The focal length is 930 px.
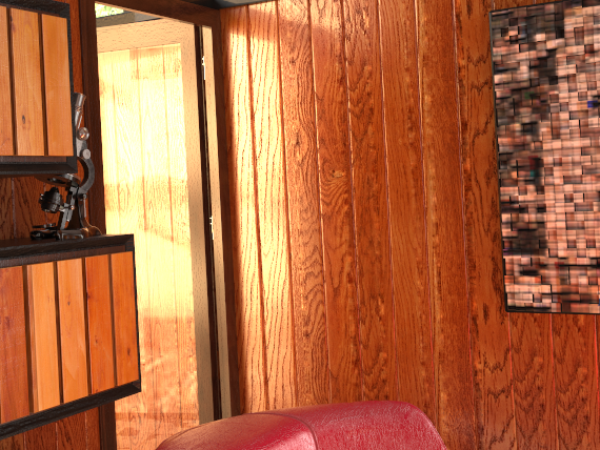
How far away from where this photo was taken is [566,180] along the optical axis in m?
2.67

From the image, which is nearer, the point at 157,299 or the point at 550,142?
the point at 550,142

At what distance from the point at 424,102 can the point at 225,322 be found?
998 millimetres

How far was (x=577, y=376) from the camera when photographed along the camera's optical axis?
2.74m

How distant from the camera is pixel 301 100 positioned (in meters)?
3.09

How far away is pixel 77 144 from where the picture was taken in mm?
2228

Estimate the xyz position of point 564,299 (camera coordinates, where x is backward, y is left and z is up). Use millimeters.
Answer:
(-2681, -726, -203)

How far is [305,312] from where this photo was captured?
3.13 meters

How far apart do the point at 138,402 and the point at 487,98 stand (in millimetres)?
1605

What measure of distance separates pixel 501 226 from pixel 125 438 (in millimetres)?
1549

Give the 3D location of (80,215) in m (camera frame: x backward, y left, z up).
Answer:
(-2.22, 0.53, 0.02)

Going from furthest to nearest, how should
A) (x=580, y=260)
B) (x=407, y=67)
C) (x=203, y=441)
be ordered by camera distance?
(x=407, y=67)
(x=580, y=260)
(x=203, y=441)

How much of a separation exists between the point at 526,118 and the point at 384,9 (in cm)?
58

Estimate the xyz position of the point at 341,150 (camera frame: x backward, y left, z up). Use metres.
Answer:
(-3.03, -0.13, 0.24)

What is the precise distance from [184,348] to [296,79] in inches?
39.9

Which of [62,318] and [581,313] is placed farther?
[581,313]

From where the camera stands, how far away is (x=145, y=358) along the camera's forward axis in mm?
3319

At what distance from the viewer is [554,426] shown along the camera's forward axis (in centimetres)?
278

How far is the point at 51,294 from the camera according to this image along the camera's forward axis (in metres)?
1.98

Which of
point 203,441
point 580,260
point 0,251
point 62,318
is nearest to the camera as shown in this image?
point 203,441

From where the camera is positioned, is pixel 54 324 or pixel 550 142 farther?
pixel 550 142

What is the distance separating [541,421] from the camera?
110 inches

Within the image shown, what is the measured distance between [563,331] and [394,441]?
4.66 ft
